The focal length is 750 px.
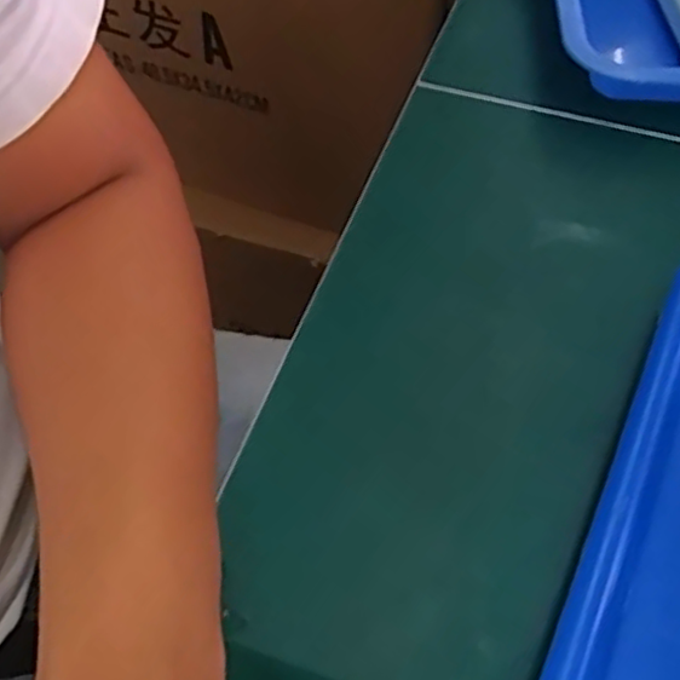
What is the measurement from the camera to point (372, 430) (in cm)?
33.4

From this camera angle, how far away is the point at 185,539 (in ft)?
0.824

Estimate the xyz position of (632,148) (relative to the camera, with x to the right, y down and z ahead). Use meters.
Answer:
(0.160, -0.105, 0.398)

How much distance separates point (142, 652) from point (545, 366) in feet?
0.676

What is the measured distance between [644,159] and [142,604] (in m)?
0.330

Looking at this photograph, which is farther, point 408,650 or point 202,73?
point 202,73

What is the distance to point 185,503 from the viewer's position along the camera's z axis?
10.22 inches

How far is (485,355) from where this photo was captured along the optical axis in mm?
343

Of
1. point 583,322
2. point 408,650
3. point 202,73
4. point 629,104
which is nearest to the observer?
point 408,650

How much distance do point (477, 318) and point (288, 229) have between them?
420mm

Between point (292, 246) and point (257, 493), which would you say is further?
point (292, 246)

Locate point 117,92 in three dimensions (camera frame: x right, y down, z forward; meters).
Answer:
(-0.094, -0.104, 0.314)

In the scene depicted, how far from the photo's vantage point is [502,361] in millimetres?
341

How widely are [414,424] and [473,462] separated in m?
0.030

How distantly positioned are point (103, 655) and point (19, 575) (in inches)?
7.56

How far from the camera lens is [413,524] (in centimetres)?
30.6

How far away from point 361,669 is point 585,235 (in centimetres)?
21.8

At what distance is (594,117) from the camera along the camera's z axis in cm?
40.4

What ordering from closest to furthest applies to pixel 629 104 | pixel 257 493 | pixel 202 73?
pixel 257 493
pixel 629 104
pixel 202 73

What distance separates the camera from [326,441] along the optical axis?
32.7cm

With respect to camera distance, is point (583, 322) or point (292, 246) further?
point (292, 246)

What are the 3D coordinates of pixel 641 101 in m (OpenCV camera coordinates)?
(0.167, -0.132, 0.401)

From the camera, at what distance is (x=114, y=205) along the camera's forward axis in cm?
30.8
